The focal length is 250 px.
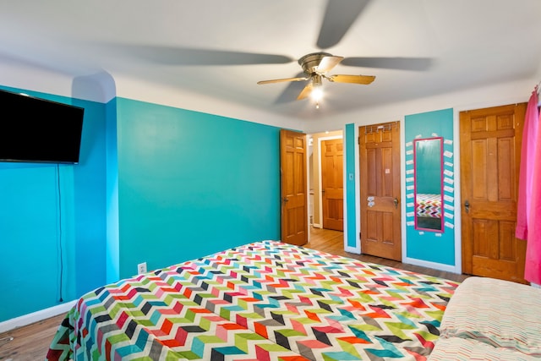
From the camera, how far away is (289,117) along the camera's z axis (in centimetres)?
446

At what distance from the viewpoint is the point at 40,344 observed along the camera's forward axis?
203cm

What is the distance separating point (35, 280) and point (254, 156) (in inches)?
110

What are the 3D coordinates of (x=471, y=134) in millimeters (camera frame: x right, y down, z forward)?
(2519, -583, 3148)

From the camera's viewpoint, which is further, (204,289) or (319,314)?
(204,289)

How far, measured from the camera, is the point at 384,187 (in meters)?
3.83

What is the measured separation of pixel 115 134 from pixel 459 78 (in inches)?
145

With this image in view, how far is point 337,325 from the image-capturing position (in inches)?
43.8

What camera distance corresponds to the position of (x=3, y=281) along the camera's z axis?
220 cm

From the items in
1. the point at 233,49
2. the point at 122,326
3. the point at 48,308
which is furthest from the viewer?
the point at 48,308

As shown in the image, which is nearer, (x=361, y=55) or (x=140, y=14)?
(x=140, y=14)

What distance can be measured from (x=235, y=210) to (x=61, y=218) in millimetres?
1930

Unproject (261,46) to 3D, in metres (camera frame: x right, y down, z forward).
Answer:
(-0.07, -1.07, 2.00)

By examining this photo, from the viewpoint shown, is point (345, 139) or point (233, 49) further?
point (345, 139)

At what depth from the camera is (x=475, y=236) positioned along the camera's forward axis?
10.4 ft

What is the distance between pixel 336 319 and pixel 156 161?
244cm

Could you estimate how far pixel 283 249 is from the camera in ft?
7.30

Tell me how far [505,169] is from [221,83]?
3448 millimetres

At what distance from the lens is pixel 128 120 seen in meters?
2.58

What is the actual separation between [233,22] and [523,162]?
3229mm

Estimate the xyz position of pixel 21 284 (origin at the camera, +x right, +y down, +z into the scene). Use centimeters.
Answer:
(-226, 95, 228)

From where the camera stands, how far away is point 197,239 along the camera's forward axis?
316 cm

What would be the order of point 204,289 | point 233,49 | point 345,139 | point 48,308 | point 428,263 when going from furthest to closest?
point 345,139 → point 428,263 → point 48,308 → point 233,49 → point 204,289
